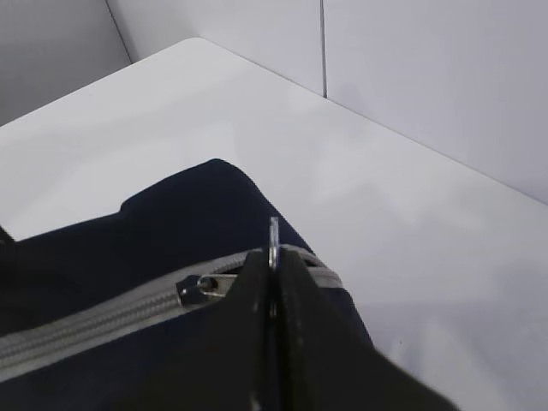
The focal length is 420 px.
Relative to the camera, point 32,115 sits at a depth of 25.8 in.
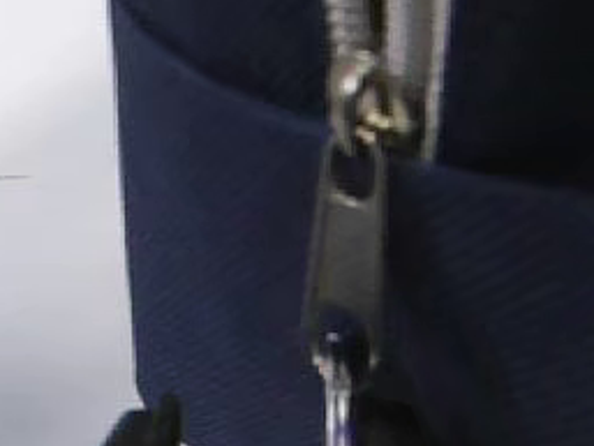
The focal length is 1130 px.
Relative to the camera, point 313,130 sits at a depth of 4.2 in.
